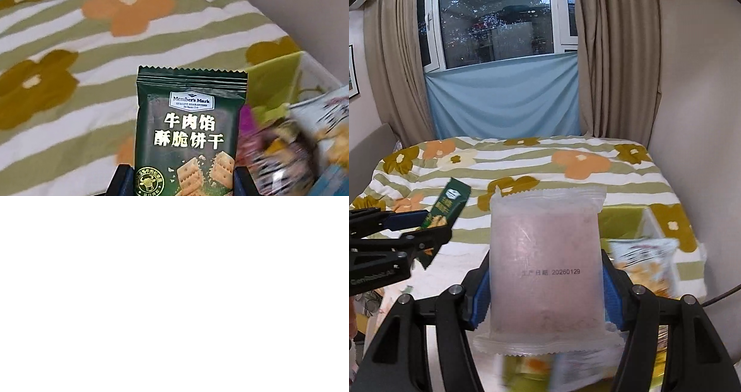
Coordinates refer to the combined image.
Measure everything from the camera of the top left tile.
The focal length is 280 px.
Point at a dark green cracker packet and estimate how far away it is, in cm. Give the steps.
Location: (188, 151)
Edge pixels: (134, 168), (233, 175)
Size in pixels = √((233 − 134)² + (175 − 168)²) = 99 px
Physical size ≈ 4.2 cm
Depth = focal length × physical size / size in pixels = 280 × 4.2 / 99 = 11.9 cm
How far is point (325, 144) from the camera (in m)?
0.32
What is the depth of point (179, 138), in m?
0.12
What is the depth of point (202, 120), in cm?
11.9
